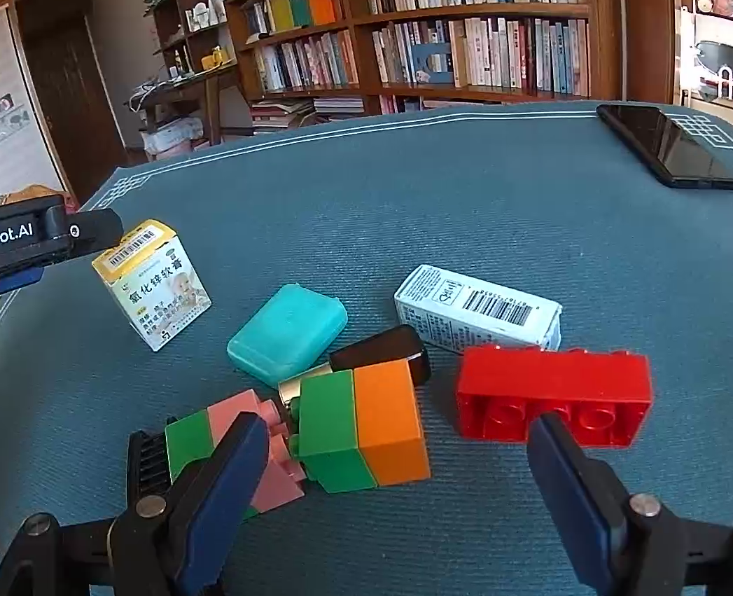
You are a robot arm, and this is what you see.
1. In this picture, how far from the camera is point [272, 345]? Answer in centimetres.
18 centimetres
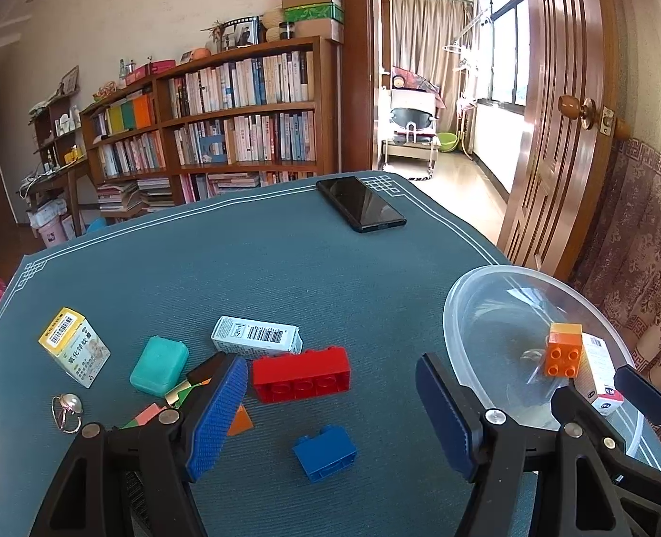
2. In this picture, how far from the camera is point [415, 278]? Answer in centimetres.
29 centimetres
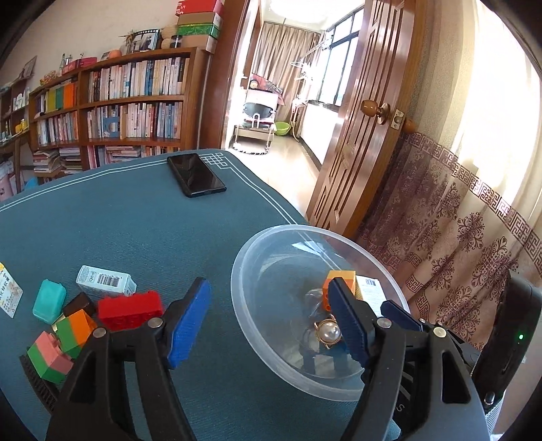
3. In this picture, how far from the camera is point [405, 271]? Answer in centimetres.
63 centimetres
